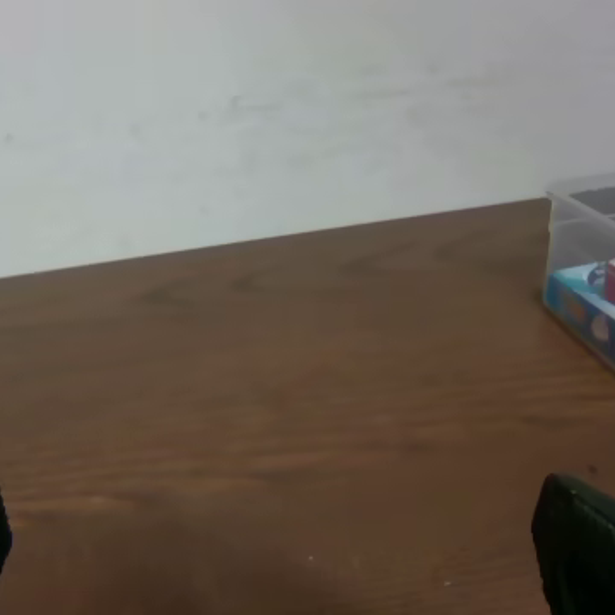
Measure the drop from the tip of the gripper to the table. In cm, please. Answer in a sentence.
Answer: I'd estimate 17.4 cm.
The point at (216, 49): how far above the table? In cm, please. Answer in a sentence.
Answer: It's 20.2 cm up.
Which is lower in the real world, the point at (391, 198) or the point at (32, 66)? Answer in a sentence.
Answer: The point at (391, 198) is lower.
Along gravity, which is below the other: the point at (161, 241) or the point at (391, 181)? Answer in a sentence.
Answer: It's the point at (161, 241).
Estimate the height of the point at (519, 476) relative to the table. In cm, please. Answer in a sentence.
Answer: It's 0.0 cm up.
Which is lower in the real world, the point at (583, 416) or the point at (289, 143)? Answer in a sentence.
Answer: The point at (583, 416) is lower.
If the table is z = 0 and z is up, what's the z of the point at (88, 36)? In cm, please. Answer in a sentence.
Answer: It's 22.7 cm up.
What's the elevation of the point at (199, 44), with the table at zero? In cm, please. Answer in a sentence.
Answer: It's 20.8 cm up.
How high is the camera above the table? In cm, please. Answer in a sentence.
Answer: The camera is at 25.0 cm.
